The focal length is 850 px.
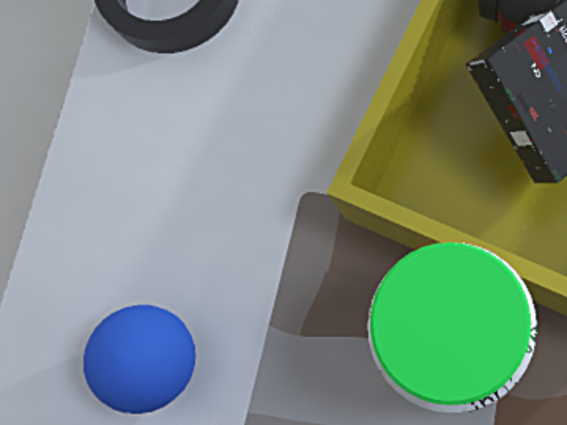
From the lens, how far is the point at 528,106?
480 mm

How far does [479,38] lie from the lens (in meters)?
0.596

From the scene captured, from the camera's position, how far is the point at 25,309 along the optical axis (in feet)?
2.072

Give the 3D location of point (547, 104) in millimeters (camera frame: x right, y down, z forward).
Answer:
(156, -64, 483)

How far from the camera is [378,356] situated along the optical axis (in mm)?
415

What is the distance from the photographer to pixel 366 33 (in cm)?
62.1

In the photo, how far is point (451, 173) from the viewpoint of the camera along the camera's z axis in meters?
0.578

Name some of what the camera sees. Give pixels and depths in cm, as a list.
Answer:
- jar [452, 328]: 40.8 cm
- ball [139, 359]: 53.4 cm

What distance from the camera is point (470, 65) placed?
0.490 metres

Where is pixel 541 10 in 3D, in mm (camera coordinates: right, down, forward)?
(159, -126, 505)

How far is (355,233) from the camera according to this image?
588 mm
